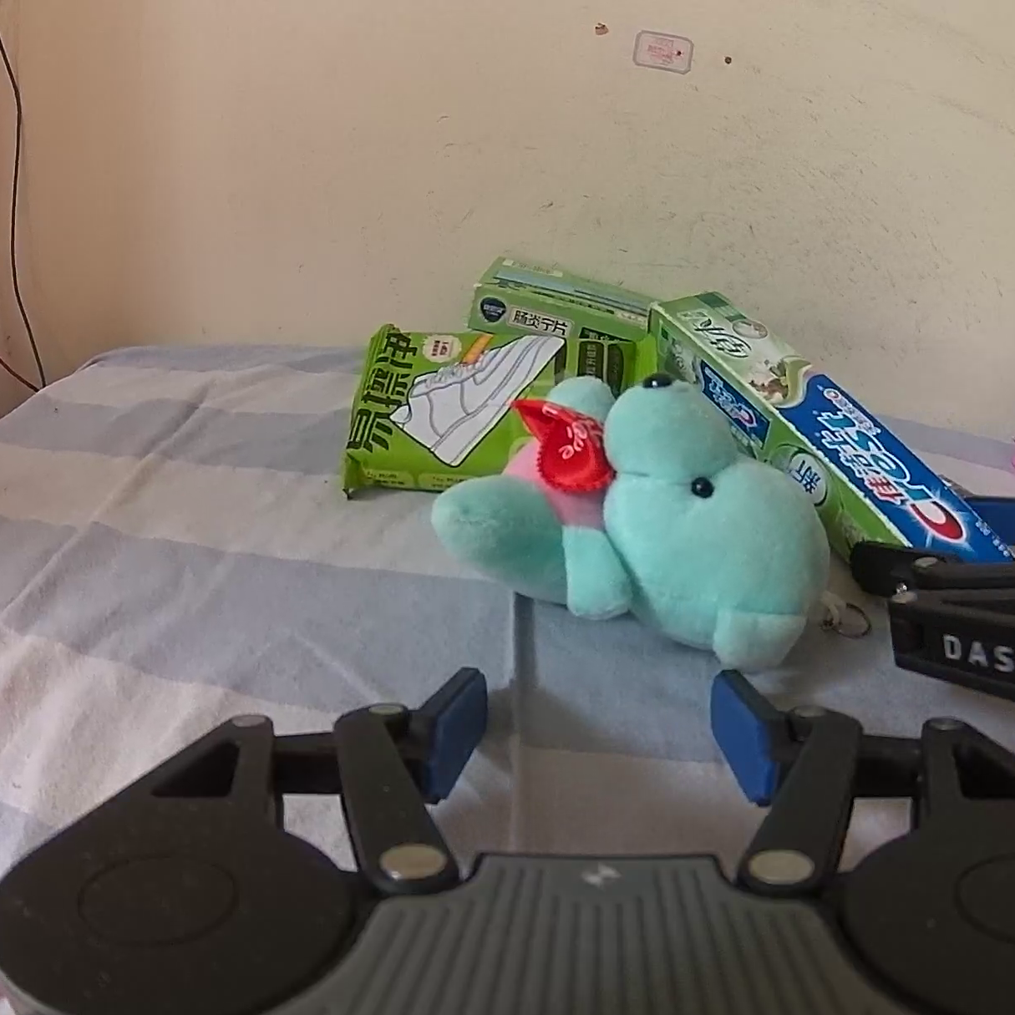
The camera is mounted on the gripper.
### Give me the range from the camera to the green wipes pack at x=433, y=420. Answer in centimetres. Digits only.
22.9

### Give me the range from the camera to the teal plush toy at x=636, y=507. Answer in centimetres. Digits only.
15.5

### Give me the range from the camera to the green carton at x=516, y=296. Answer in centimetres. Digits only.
29.0

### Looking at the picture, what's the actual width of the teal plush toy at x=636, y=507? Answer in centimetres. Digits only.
6.4

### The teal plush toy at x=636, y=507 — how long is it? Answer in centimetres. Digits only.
9.3

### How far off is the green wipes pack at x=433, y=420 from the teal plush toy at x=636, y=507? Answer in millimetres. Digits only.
109

